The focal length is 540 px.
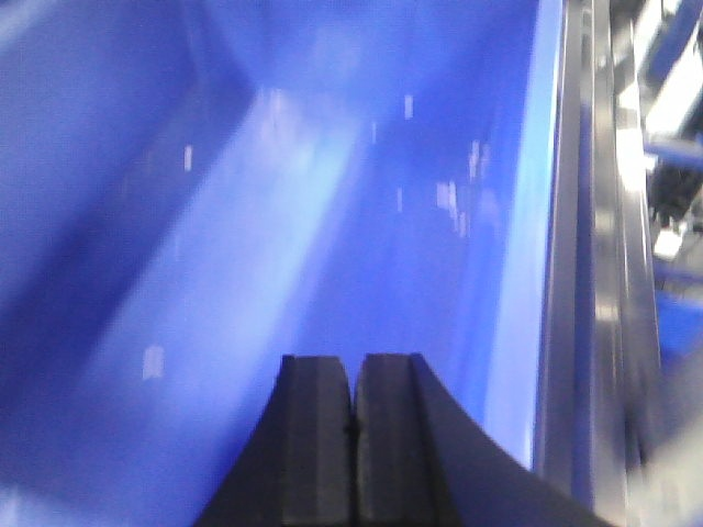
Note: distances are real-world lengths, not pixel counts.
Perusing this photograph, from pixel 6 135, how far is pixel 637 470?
45.2 cm

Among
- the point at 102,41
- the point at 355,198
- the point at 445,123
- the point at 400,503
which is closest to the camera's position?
the point at 400,503

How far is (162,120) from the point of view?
538 mm

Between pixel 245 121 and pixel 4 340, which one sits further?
pixel 245 121

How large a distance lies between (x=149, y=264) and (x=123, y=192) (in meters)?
0.088

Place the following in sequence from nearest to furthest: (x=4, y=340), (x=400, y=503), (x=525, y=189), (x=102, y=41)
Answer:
(x=400, y=503) → (x=525, y=189) → (x=4, y=340) → (x=102, y=41)

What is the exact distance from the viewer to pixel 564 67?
0.636 metres

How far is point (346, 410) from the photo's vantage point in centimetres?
9.3

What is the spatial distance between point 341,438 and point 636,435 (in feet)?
1.066

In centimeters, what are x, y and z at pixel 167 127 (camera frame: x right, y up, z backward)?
(-18.4, 11.9, -54.7)

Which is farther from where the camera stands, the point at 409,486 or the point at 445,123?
the point at 445,123

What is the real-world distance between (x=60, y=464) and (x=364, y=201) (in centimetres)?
30.8

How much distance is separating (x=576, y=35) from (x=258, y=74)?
1.341 ft

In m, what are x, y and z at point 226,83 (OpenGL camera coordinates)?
(-0.134, 0.176, -0.588)

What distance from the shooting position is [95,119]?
0.442 metres

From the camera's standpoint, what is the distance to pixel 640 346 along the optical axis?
398 mm

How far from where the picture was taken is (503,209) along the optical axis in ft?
0.939

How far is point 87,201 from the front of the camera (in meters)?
0.455

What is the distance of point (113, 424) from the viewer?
359mm

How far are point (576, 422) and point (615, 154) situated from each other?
288mm

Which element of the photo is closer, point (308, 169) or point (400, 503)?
point (400, 503)

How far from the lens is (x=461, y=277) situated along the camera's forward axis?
45.2 cm

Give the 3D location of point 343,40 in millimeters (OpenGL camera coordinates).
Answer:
(-7, 199, -523)
